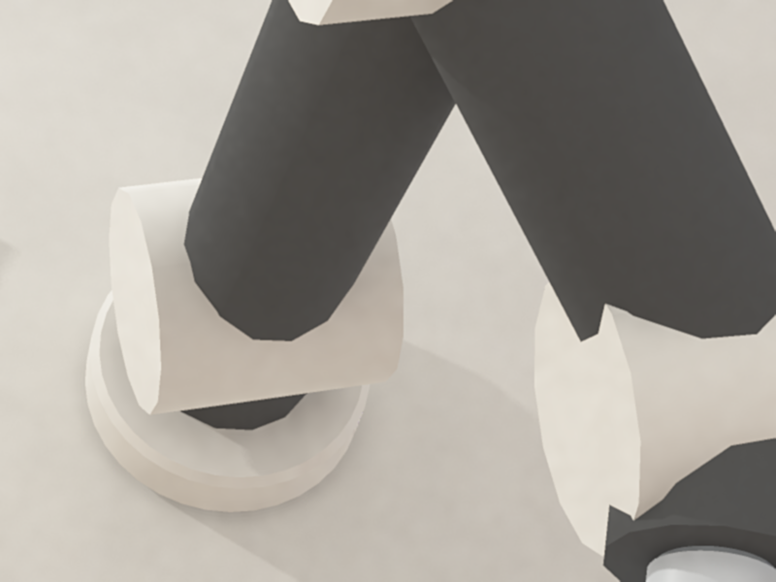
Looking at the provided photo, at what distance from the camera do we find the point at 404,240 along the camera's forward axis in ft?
4.81

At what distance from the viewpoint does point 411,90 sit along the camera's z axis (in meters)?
1.03

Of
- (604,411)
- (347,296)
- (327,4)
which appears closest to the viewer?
(327,4)

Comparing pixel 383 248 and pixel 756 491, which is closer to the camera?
pixel 756 491

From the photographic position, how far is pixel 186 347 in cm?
125.7

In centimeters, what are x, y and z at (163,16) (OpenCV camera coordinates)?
(-12.1, -14.8, 150.8)

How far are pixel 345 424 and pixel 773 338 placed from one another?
0.42 meters

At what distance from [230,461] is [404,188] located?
24.9 cm

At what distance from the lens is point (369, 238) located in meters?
1.18

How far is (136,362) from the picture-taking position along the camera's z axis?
4.302 feet

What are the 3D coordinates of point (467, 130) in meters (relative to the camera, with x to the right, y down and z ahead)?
(0.043, -0.087, 1.509)

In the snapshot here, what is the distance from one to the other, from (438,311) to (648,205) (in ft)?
1.64

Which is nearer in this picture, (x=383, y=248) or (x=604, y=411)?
(x=604, y=411)

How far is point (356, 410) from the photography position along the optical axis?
1.37 metres

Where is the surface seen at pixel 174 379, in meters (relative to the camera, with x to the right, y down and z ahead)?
(-0.097, 0.040, 1.265)

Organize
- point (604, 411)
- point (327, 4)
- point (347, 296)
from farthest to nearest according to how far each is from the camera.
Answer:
point (347, 296) > point (604, 411) > point (327, 4)

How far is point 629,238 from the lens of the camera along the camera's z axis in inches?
37.78

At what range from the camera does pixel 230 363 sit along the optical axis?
126.8cm

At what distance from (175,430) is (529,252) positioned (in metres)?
0.24

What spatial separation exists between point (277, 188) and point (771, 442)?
0.25m

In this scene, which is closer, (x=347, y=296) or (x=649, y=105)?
(x=649, y=105)

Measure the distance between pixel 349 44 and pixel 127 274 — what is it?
0.33m

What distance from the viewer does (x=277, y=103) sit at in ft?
3.53
